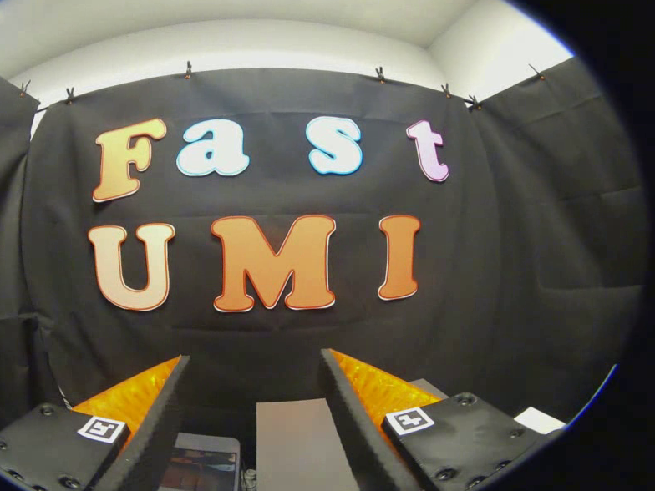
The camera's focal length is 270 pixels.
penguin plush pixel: not in this picture
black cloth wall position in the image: column 254, row 338
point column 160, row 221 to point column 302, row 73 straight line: 862 mm
